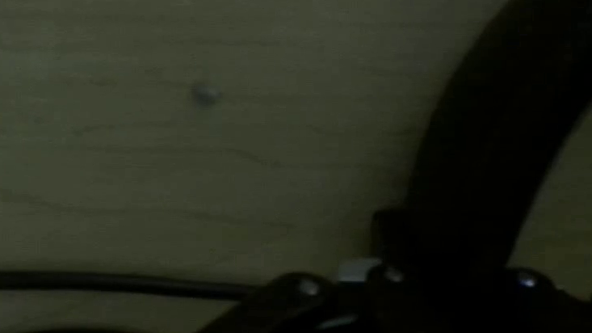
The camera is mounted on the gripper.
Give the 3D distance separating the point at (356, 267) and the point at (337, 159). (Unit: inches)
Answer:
Estimated: 1.2 inches.
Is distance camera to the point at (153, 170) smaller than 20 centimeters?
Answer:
Yes
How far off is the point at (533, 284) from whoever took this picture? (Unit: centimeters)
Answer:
I'd say 12.2 centimeters.
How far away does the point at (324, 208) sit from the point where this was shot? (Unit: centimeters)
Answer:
The point at (324, 208) sits about 16.1 centimeters away.
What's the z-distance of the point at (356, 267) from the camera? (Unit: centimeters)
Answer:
Somewhere near 13.8 centimeters.
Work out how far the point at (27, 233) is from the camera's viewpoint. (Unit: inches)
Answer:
It's roughly 5.7 inches from the lens.
